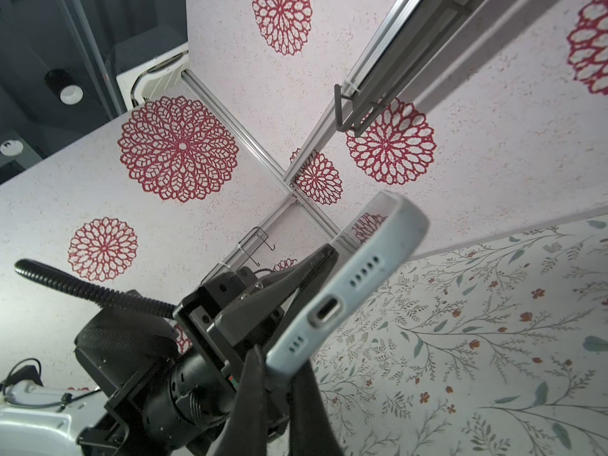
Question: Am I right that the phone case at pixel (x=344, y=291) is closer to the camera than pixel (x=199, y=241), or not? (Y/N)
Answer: Y

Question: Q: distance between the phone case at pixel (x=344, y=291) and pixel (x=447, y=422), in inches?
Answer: About 15 inches.

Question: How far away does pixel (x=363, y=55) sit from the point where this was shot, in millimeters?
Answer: 480 millimeters or so.

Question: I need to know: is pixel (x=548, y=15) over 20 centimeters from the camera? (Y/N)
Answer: Y

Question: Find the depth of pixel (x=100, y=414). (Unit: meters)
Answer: Roughly 0.22 meters from the viewpoint.

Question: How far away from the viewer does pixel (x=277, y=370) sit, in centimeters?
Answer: Roughly 8 centimeters.

